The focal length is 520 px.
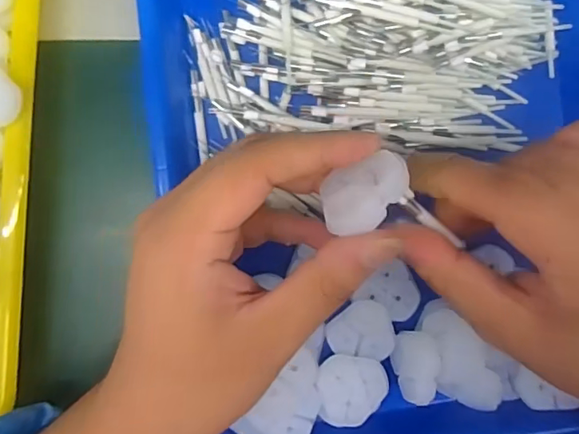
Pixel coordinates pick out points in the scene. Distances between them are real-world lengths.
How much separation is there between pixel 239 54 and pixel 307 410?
0.644 ft

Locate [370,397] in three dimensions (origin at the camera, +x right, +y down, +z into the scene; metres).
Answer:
(0.044, 0.096, 0.285)

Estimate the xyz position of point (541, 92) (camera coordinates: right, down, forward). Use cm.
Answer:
(14.7, -7.2, 28.2)

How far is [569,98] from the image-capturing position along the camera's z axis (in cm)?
28.0

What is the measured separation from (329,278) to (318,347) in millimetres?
113

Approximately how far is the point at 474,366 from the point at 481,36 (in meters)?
0.175

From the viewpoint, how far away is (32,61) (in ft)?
0.889

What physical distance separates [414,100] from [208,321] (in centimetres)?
16.0

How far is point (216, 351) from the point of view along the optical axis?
0.196 metres

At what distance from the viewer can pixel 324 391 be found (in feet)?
0.932

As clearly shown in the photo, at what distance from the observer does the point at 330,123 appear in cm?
27.8

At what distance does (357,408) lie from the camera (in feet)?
0.936

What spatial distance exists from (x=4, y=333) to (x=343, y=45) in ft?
0.748

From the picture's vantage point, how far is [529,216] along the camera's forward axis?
167 mm

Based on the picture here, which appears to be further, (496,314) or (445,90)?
(445,90)

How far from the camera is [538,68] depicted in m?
0.276

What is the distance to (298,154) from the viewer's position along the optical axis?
190 mm

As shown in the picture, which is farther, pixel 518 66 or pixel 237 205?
pixel 518 66

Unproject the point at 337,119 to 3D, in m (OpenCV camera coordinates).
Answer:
(0.027, -0.054, 0.277)

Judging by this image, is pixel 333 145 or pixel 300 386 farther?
pixel 300 386
